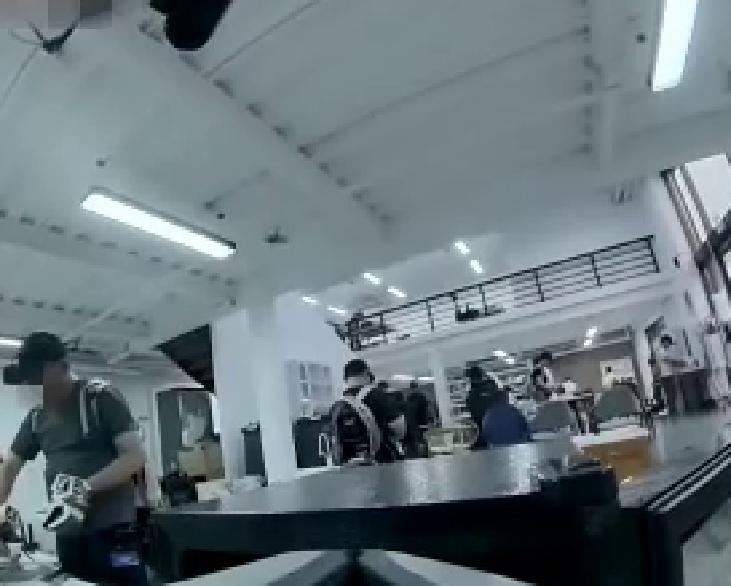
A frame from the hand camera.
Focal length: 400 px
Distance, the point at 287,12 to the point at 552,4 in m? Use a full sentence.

Going straight from the point at 287,12 to the point at 552,4 covers 1.3 m.

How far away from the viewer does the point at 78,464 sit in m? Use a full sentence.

The distance between the lens and the point at 78,464 is 1.2 m.

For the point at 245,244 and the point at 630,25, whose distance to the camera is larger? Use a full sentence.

When the point at 245,244 and the point at 630,25 are compared by camera distance, the farther is the point at 245,244.

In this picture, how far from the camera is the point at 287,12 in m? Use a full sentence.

The point at 287,12 has a depth from the camera of 1.7 m.

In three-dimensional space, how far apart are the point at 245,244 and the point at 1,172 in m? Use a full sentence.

The point at 245,244 and the point at 1,172 are 2.0 m apart.

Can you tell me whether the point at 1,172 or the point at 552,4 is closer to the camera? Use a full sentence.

Comparing the point at 1,172 with the point at 552,4, the nearer to the camera is the point at 552,4.

